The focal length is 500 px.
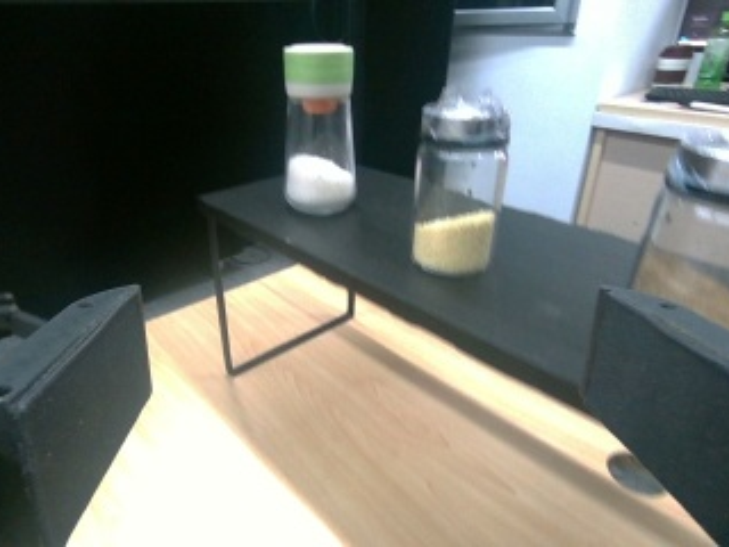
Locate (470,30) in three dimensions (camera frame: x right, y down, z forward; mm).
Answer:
(374, -868, 1810)

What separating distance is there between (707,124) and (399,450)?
1.373m

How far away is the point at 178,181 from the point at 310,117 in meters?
1.019

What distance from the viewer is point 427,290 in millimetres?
316

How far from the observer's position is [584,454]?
0.507m

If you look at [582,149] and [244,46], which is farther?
[582,149]

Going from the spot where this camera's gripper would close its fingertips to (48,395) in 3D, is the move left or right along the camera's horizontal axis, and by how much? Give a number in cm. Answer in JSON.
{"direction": "left", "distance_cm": 4.0}

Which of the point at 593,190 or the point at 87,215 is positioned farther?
the point at 593,190

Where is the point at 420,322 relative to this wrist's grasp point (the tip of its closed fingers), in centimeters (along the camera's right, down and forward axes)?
(3.4, 2.3, 19.2)

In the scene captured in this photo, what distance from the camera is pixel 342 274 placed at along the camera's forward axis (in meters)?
0.347

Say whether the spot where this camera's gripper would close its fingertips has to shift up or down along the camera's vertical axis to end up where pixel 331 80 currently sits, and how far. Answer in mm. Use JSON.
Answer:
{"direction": "up", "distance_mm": 170}

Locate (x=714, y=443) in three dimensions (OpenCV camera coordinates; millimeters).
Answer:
(49, 24, 74)

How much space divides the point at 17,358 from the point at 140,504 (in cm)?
44.5

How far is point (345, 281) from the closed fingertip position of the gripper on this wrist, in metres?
0.235

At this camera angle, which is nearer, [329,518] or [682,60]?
[329,518]

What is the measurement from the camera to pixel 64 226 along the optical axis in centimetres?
114.5

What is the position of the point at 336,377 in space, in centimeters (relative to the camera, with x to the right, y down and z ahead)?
(-3.6, 12.8, 61.2)

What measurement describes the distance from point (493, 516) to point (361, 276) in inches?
10.20

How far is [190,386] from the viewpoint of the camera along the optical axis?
0.586m

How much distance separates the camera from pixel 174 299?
1.863 meters

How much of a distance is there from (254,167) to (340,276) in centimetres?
123.2

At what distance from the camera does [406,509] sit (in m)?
0.442

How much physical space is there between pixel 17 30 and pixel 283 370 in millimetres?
942

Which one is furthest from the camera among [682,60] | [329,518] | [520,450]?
[682,60]

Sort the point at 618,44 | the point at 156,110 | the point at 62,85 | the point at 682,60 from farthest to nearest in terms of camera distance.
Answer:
the point at 682,60, the point at 618,44, the point at 156,110, the point at 62,85

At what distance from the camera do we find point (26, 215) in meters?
1.075

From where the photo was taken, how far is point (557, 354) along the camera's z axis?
256 millimetres
